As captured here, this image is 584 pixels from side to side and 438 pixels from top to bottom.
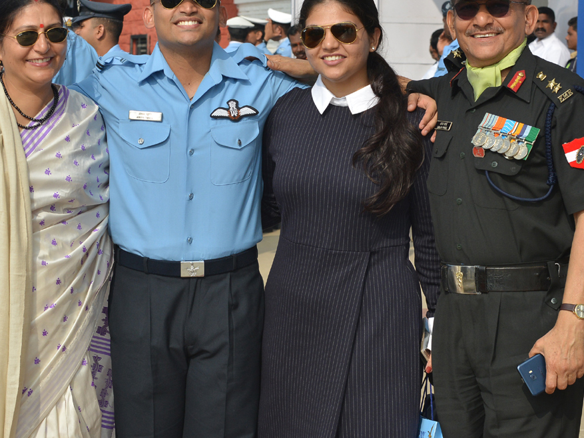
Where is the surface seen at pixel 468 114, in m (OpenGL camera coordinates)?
(0.53, 0.31, -2.44)

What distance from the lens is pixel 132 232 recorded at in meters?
2.61

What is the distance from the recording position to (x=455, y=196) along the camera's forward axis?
239 centimetres

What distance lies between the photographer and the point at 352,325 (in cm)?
253

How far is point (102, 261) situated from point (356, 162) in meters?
0.90

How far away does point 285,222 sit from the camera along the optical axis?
268 cm

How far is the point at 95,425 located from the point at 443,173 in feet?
4.54

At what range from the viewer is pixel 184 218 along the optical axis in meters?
2.60

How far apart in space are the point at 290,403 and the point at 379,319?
0.40 meters

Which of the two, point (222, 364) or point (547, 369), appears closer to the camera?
point (547, 369)

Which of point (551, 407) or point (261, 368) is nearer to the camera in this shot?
point (551, 407)

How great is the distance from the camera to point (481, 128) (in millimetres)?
2372

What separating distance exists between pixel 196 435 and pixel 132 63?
50.1 inches

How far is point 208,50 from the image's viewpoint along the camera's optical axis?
276cm

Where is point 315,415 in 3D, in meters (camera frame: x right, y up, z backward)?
(0.07, -0.61, -2.56)

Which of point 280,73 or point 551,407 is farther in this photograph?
point 280,73

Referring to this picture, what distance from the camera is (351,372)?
254 cm

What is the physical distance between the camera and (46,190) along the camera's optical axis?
246cm

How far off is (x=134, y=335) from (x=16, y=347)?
0.36 meters

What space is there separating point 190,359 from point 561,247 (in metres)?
1.21

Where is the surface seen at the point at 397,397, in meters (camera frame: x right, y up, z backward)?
(0.33, -0.55, -2.54)
